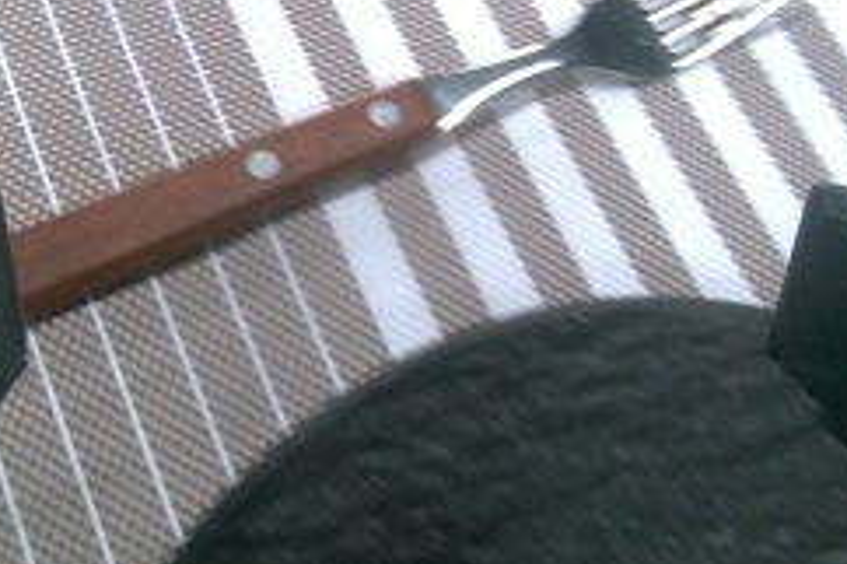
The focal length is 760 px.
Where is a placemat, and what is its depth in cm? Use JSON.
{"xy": [36, 26], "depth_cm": 16.0}
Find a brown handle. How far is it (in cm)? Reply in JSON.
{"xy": [89, 250], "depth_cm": 13.7}
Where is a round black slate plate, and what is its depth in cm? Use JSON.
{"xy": [575, 516], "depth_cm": 13.2}
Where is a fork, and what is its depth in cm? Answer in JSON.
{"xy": [652, 29], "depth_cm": 17.7}
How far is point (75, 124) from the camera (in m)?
0.154
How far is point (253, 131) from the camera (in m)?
0.159
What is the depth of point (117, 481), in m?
0.135
